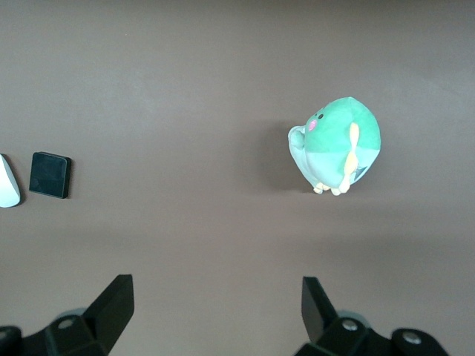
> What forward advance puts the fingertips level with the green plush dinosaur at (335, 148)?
22.9 centimeters
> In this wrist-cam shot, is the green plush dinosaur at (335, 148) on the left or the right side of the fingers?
right
